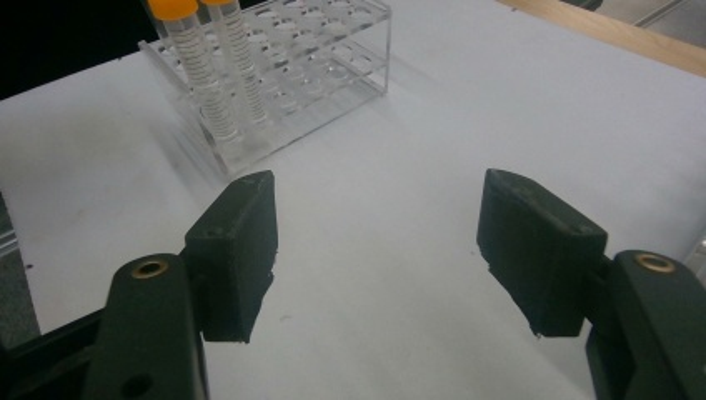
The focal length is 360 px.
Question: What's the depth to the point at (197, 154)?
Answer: About 10.8 in.

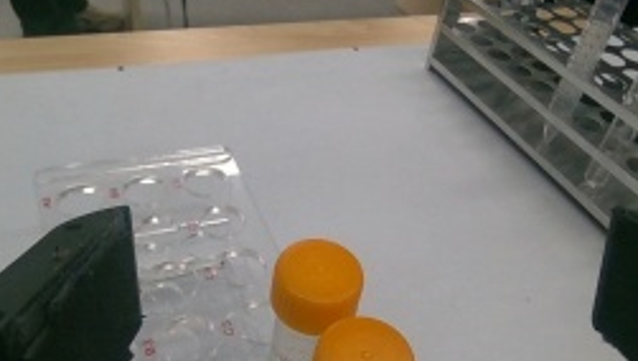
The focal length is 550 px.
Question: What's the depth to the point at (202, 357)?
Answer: About 6.4 in.

